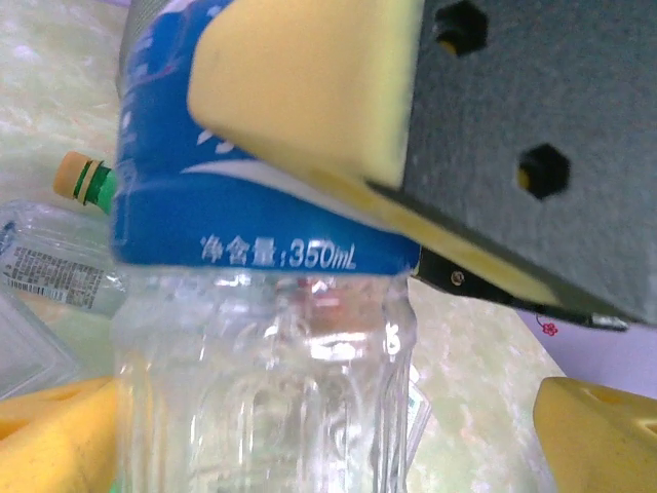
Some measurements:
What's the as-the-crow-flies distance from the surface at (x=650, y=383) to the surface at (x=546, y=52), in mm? 675 mm
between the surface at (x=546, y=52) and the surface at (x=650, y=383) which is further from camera the surface at (x=650, y=383)
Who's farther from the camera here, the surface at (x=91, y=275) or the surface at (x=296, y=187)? the surface at (x=91, y=275)
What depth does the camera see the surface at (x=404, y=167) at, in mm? 40 mm
